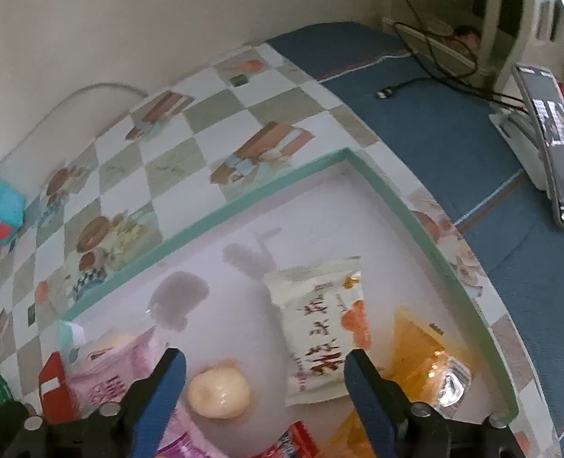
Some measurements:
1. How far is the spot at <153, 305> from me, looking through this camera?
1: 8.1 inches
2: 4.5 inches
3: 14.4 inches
1
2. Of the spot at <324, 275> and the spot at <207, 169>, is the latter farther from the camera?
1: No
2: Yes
2
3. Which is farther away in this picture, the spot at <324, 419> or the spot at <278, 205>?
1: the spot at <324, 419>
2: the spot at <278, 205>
2
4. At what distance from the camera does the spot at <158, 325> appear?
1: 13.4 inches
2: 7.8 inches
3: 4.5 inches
2
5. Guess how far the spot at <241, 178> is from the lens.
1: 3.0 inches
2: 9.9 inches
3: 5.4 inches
2
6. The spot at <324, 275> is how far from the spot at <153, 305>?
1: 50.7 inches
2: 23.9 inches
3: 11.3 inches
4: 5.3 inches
4
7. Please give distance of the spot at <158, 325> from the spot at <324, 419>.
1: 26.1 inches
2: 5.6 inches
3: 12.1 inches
2
